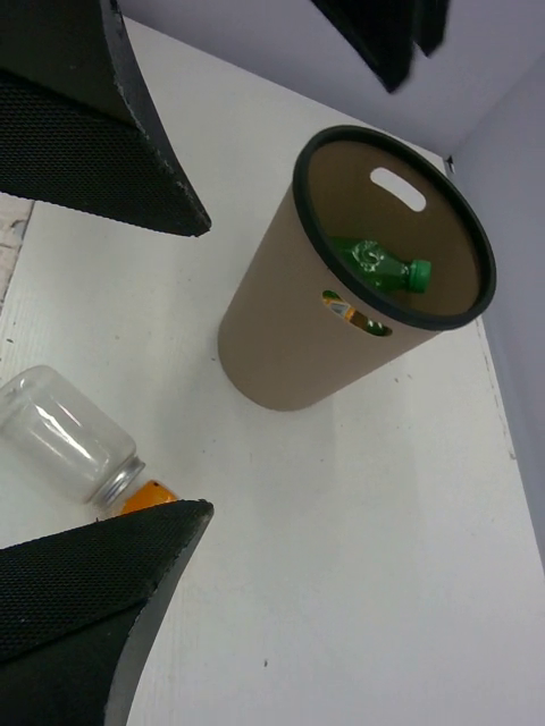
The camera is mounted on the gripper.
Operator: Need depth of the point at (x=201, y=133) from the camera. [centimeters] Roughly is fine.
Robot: About 67 cm
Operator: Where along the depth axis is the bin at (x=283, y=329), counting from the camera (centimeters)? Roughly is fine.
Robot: About 39 cm
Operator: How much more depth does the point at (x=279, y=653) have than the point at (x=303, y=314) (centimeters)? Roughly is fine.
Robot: About 6 cm
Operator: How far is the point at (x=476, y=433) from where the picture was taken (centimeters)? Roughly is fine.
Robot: About 65 cm
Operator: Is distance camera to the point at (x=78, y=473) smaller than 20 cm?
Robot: Nope
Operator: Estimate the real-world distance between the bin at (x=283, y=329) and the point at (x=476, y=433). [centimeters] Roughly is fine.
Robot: About 41 cm
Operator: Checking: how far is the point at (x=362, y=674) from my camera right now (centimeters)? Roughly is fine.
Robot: About 44 cm
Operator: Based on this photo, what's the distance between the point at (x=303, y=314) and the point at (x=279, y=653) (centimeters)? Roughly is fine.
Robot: About 32 cm
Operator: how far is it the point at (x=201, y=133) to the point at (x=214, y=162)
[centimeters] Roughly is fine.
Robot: About 6 cm
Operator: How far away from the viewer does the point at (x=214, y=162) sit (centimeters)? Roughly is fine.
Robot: About 66 cm
